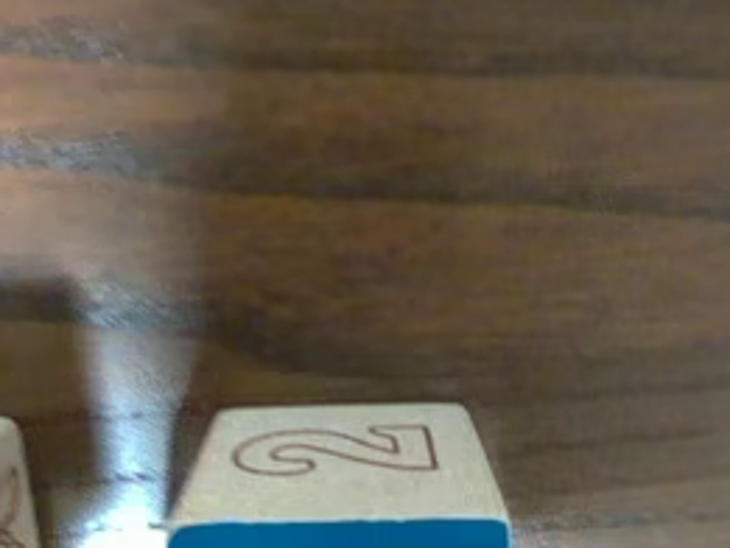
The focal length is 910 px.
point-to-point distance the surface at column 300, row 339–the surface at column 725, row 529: 5.5 cm
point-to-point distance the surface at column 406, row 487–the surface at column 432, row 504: 0.4 cm
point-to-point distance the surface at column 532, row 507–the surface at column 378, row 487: 3.4 cm
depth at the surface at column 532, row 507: 10.8 cm
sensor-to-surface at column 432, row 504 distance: 7.7 cm
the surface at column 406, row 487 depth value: 8.0 cm
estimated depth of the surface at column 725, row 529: 10.9 cm
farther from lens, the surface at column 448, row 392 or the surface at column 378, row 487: the surface at column 448, row 392
